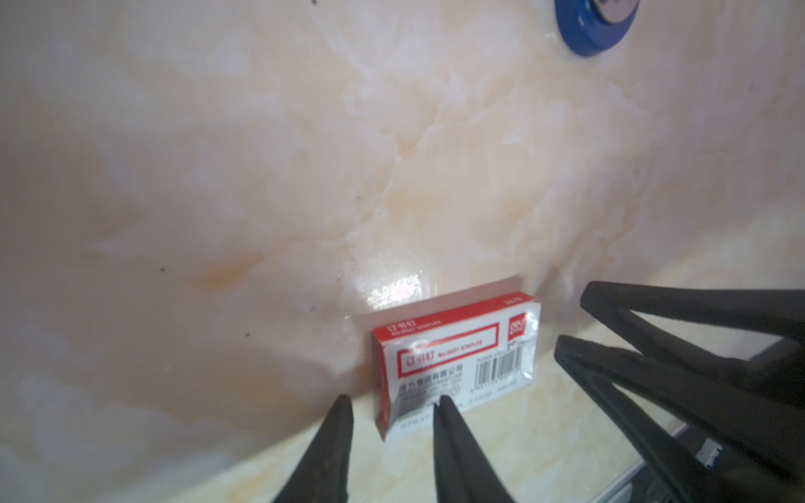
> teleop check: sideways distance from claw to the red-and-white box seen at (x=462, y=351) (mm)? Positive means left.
-27
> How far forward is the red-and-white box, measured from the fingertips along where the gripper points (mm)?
16
